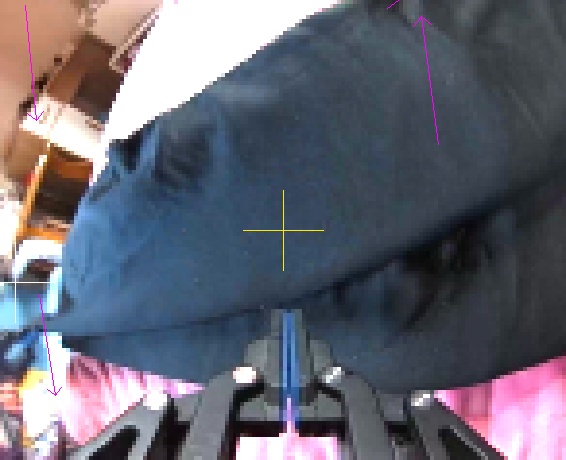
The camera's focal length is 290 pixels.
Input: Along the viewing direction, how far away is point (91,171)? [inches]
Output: 47.4 inches
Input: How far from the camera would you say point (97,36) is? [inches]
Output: 51.5 inches
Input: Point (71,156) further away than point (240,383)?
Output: Yes
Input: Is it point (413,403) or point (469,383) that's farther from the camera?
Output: Point (469,383)
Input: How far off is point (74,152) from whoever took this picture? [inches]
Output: 45.1 inches
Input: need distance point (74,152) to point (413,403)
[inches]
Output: 63.5 inches
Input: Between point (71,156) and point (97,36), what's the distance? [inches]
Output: 38.3 inches
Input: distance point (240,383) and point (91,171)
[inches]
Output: 60.1 inches
